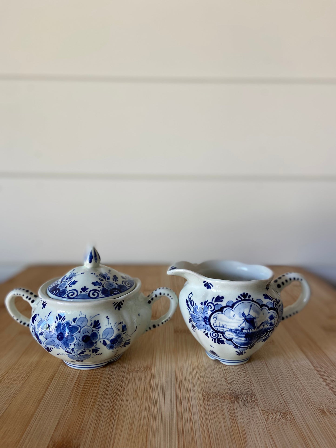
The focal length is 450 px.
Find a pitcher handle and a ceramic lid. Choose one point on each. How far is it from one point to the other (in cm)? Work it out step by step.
Pitcher handle: pixel (302, 297), depth: about 41.3 cm
Ceramic lid: pixel (91, 282), depth: about 37.3 cm
Offset across the image: about 18.6 cm
Depth offset = 41.3 - 37.3 = 4.0 cm
Total distance = sqrt(offset across the image^2 + depth offset^2) = sqrt(18.6^2 + 4.0^2) = 19.0 cm
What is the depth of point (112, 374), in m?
0.381
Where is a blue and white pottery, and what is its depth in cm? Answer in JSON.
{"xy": [89, 313], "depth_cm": 36.2}
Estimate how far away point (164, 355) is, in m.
0.413
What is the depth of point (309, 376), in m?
0.383
